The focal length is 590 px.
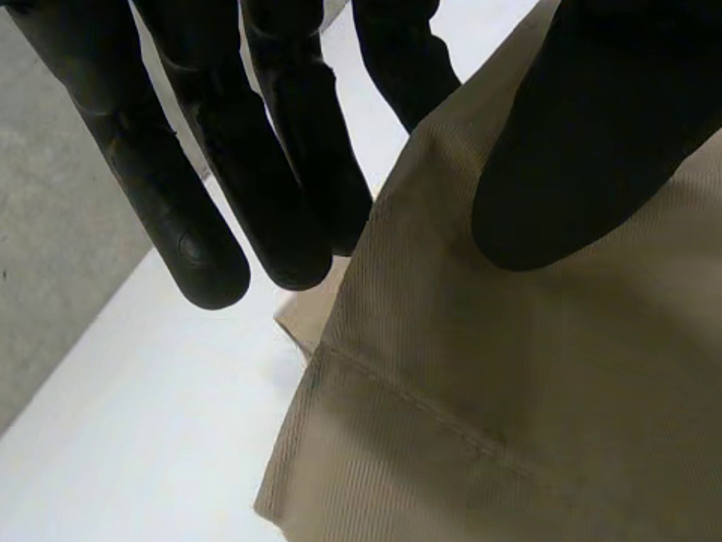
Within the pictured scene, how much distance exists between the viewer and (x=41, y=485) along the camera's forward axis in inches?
21.25

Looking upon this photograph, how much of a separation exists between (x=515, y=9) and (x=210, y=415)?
1.618 feet

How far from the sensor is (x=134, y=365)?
0.574 meters

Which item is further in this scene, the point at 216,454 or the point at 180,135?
the point at 180,135

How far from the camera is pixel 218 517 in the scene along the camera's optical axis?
421mm

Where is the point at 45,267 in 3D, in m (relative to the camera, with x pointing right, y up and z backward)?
(-0.334, 0.003, -0.628)

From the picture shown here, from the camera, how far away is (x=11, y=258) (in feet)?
1.999

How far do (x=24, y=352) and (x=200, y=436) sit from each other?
0.279 meters

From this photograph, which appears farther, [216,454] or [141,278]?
[141,278]

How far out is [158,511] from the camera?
17.82 inches

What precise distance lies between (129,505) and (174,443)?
0.192ft

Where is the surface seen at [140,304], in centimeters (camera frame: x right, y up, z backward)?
(-23.5, -3.6, -63.1)

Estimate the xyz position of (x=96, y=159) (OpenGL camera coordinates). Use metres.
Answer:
(-0.283, 0.119, -0.639)

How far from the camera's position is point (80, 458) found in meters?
0.534

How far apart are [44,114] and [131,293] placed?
0.658 ft

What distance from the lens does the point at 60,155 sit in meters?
0.620

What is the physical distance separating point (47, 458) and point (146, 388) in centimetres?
12.5

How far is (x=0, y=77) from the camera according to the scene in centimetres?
58.0

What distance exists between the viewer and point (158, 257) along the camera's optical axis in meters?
0.665

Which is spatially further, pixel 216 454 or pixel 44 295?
pixel 44 295
